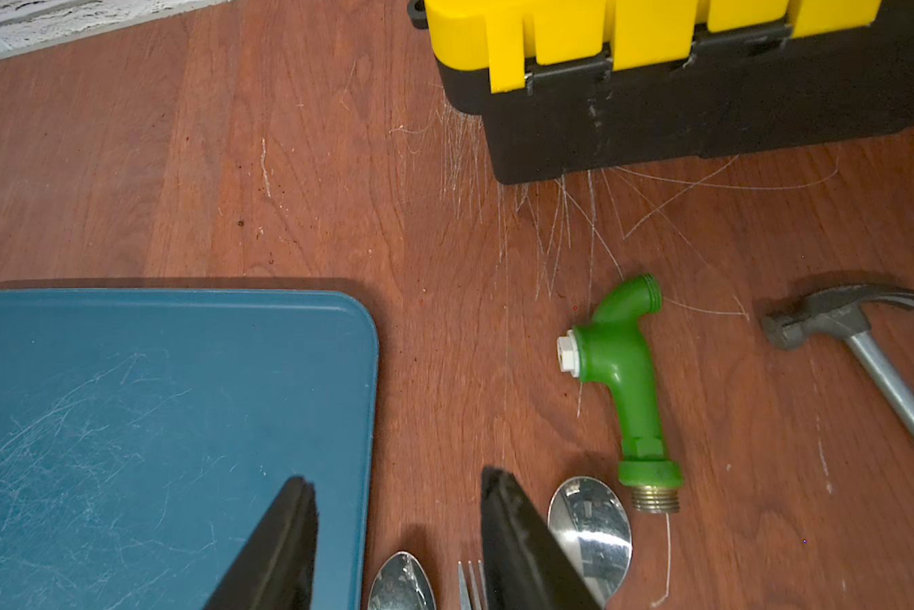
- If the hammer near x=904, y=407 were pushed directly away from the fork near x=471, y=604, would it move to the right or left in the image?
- Right.
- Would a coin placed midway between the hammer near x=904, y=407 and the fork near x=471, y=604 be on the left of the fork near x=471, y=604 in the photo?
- No.
